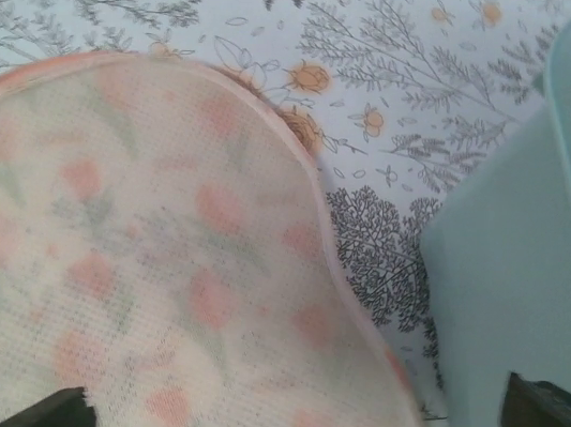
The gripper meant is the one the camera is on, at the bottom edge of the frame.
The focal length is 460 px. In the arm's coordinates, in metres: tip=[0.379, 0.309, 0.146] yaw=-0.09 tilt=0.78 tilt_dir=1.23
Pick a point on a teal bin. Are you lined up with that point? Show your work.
Teal bin: pixel (556, 311)
Spot straight below the gripper: (248, 403)
Gap right in the image ~ 0.078 m
Gap up in the image ~ 0.026 m
Image right, in the arm's axes = (cos(yaw), sin(yaw)) = (cos(-0.09), sin(-0.09)) = (0.996, -0.090)
Image up, in the arm's axes = (-sin(yaw), cos(yaw)) = (0.090, 0.996)
Move = gap right * image right + gap up * image up = 0.078 * (0.996, -0.090) + 0.026 * (0.090, 0.996) = (0.080, 0.019) m
Goal = tip + move = (0.379, 0.309) + (0.080, 0.019) = (0.459, 0.328) m
Length of the move = sqrt(0.080**2 + 0.019**2) = 0.082 m
Lined up (within 0.02 m)? 0.082 >= 0.02, so no
